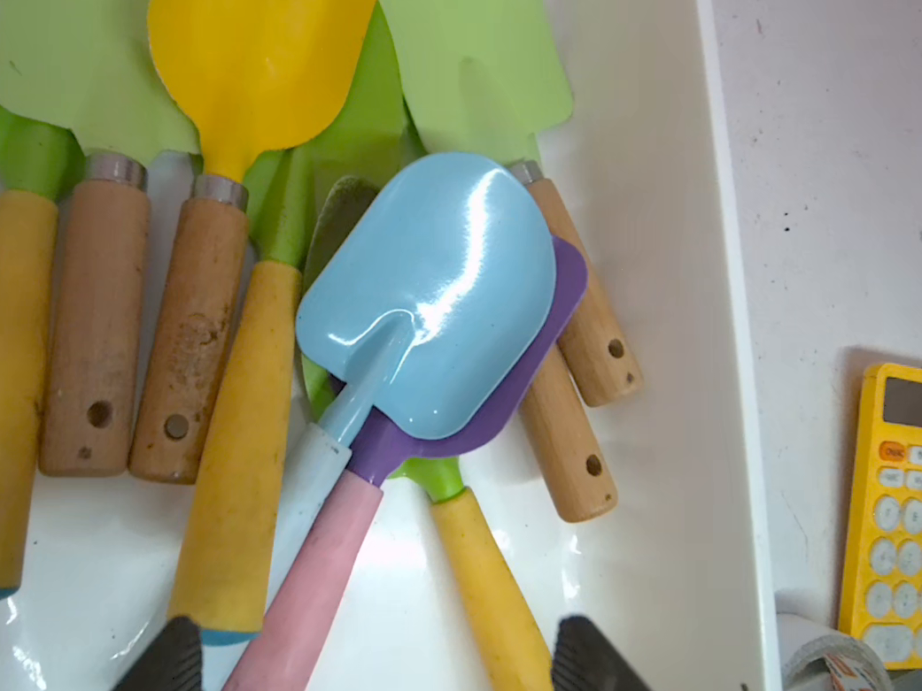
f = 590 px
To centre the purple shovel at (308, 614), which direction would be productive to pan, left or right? left
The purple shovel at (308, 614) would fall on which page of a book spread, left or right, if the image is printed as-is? left
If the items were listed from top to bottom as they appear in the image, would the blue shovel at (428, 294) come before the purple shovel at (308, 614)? yes
